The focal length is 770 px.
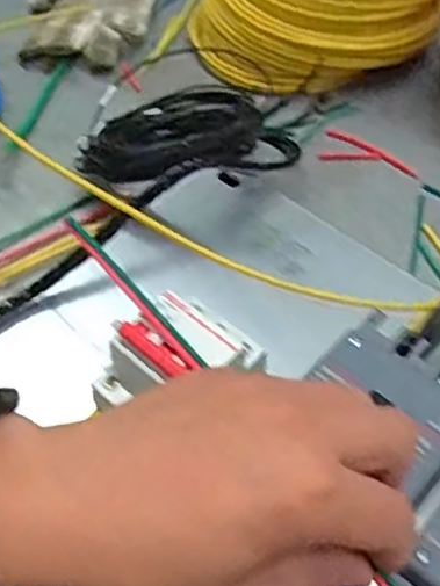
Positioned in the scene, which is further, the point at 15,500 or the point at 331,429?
the point at 331,429

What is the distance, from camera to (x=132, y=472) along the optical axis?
248mm

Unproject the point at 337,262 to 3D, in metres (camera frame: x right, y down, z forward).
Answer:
(0.077, -0.020, 0.512)

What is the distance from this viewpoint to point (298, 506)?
0.249m

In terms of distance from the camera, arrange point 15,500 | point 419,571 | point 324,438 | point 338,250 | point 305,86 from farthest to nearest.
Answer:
1. point 305,86
2. point 338,250
3. point 419,571
4. point 324,438
5. point 15,500

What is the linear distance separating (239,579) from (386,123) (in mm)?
436

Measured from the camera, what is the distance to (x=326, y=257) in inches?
20.27

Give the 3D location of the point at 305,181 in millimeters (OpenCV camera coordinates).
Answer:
(61, -79, 556)

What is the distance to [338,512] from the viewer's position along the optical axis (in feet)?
0.830

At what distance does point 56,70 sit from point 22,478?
476mm

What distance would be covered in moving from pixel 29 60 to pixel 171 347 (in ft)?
1.224

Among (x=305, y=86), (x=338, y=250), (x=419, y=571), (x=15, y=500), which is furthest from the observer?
(x=305, y=86)

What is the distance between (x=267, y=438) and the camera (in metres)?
0.259

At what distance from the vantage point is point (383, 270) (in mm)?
517

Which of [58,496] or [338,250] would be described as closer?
[58,496]

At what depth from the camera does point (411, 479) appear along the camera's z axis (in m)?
0.341

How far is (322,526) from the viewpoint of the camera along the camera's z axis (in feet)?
0.829

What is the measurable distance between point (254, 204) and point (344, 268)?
0.079 metres

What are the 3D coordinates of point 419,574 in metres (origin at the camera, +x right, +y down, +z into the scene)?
(0.084, 0.118, 0.319)

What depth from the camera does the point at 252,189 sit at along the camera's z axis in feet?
1.784

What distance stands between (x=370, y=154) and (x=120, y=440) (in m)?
0.388

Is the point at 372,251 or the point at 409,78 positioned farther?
the point at 409,78

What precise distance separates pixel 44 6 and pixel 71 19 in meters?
0.033
